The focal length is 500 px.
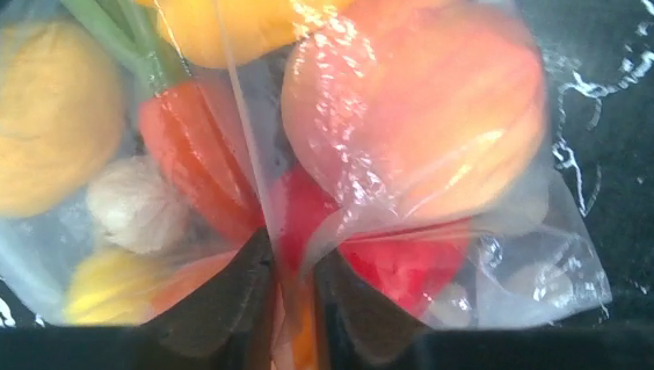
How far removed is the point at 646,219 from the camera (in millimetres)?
232

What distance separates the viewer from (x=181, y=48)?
0.152m

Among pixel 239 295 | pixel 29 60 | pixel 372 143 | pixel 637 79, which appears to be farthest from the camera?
pixel 637 79

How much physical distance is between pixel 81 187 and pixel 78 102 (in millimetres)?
31

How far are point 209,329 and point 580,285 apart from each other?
227 millimetres

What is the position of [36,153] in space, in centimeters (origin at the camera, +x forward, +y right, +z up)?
(16.6, -10.0, 1.1)

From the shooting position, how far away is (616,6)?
18.5 centimetres

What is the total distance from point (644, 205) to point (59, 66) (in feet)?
0.805

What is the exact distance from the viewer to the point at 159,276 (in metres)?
0.170

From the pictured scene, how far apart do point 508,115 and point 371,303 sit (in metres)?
0.078

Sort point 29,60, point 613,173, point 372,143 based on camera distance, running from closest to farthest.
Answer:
1. point 372,143
2. point 29,60
3. point 613,173

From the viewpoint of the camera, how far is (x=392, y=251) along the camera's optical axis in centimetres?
14.6

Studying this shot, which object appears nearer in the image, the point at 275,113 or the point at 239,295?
the point at 239,295

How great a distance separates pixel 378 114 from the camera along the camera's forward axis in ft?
0.456

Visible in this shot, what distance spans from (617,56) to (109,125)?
0.191m

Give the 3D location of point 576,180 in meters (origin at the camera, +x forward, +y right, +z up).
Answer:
(0.224, 0.109, 0.002)

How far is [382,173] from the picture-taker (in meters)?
0.138

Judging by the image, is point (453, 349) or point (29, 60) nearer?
point (453, 349)

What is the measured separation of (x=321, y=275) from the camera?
107 mm

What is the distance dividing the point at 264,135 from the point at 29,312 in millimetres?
252

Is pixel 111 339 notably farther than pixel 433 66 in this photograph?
No

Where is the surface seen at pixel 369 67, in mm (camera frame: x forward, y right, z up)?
(139, 12, 32)

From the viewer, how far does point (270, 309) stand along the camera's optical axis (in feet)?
0.382
